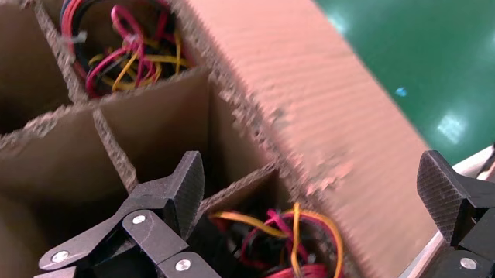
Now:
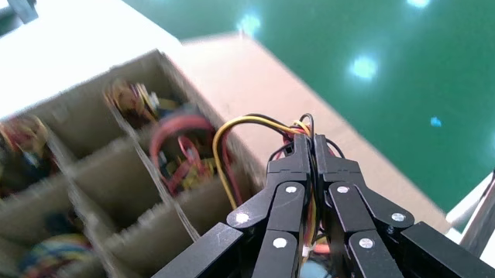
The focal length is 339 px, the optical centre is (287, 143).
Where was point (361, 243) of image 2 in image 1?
on the gripper
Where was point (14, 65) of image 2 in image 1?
out of view
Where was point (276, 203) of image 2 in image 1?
on the gripper
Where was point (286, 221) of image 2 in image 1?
on the gripper
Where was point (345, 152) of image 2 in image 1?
[348, 83]
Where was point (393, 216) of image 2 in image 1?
on the gripper
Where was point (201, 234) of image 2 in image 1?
[132, 162]
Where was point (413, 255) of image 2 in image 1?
on the gripper
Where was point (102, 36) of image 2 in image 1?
out of view
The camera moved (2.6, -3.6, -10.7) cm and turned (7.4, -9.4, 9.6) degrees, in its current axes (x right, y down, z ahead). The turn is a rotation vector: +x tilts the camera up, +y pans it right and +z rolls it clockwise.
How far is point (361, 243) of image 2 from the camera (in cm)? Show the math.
Match in image 1: it moves with the camera, so can't triangulate
Estimated depth: about 8.9 cm
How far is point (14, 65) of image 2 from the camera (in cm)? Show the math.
Match in image 1: out of view, so can't triangulate
Estimated depth: about 76.4 cm
